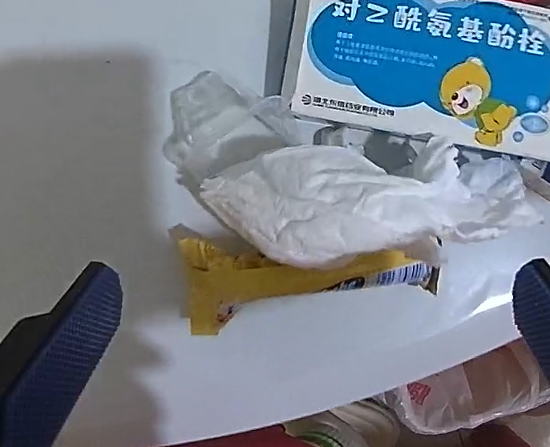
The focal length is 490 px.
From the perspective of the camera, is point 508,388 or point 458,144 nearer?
point 458,144

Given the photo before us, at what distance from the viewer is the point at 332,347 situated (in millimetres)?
209

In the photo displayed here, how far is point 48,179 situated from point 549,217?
0.768 ft

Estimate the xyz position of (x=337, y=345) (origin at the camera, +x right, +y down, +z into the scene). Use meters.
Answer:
(0.026, 0.054, 0.209)

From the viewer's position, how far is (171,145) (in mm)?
213

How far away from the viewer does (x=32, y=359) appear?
3.08 inches

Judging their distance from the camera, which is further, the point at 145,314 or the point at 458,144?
the point at 145,314

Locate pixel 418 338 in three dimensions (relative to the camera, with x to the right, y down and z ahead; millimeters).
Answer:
(62, 52, 207)

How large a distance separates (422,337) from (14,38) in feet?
0.813

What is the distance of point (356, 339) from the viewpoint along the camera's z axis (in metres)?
0.208

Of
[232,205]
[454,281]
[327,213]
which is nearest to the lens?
[327,213]

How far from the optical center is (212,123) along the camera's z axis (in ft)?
0.696

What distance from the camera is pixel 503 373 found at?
1.795 feet

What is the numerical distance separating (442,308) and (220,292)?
0.318 feet

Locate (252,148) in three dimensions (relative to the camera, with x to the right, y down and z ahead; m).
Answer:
(-0.010, -0.032, 0.211)

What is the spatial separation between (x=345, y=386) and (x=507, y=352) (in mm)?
477

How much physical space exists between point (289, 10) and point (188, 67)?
0.053 meters

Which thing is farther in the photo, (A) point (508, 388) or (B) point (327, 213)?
(A) point (508, 388)

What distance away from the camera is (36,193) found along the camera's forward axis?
0.709ft

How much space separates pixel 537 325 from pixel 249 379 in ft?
0.466

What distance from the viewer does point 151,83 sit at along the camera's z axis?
21.4 cm

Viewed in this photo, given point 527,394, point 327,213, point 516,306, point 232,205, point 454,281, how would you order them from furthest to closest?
point 527,394
point 454,281
point 232,205
point 327,213
point 516,306

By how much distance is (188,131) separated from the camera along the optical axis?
0.697ft
